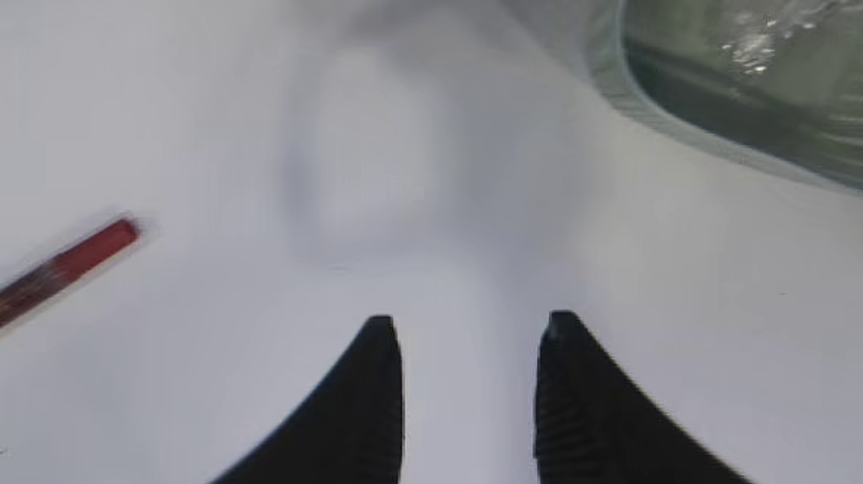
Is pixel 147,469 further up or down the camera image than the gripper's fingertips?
down
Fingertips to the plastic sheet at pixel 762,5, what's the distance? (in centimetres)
25.1
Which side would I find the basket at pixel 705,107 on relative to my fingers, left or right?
right
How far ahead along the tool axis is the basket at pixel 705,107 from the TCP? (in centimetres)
23.0
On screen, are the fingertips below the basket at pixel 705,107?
yes
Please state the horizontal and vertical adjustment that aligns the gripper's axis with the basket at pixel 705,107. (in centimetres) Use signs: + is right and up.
[12.0, -3.8]
